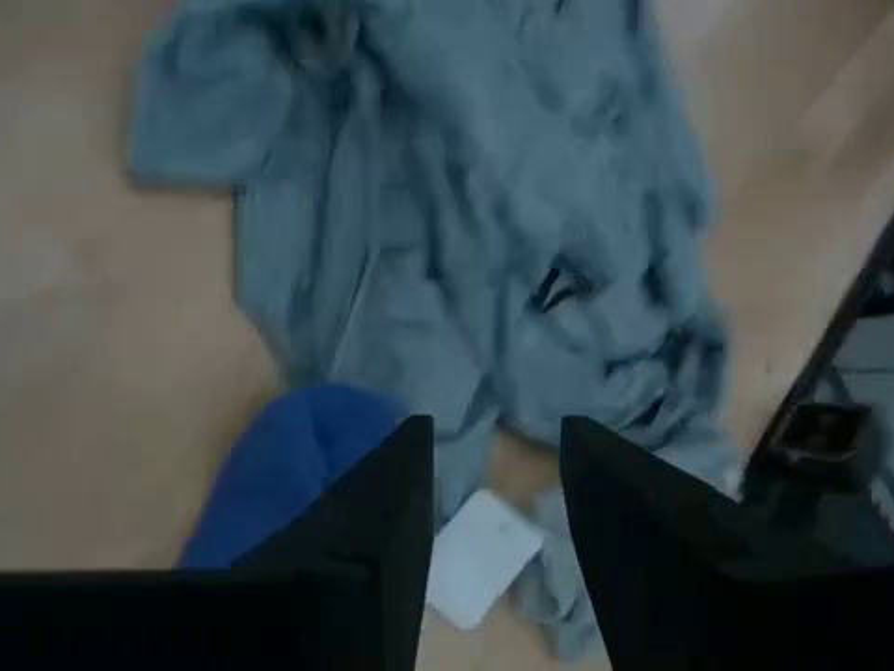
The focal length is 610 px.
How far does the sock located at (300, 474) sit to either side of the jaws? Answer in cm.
It comes to 5.9 centimetres to the left.
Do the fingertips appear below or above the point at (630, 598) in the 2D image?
The fingertips appear above the point at (630, 598) in the 2D image.
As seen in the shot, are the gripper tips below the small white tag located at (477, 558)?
No.
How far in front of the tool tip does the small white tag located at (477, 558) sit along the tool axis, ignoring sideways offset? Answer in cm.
Around 10.8 centimetres to go.
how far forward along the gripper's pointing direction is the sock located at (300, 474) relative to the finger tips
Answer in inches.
3.2 inches.
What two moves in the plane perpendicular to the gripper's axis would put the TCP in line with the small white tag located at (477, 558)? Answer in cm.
It's 0.3 centimetres to the right and 11.4 centimetres down in the gripper's frame.
